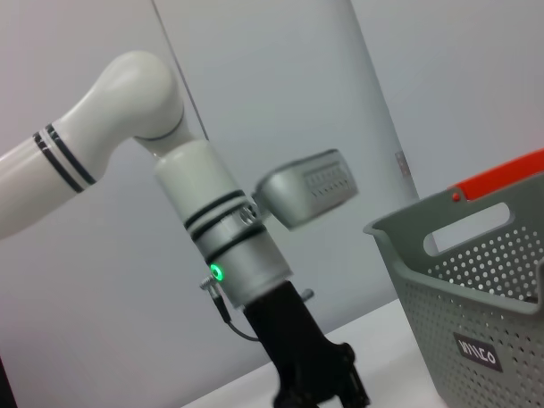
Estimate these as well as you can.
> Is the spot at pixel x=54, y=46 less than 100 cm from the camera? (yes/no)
yes
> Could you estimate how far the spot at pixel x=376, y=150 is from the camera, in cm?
I'd estimate 90.6 cm.
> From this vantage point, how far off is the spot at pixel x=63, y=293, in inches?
31.5 in.
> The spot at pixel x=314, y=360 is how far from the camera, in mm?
It's 470 mm away.
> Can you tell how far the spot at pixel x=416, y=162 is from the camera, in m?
Depth: 0.895 m.
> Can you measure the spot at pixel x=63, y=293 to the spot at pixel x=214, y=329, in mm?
230 mm
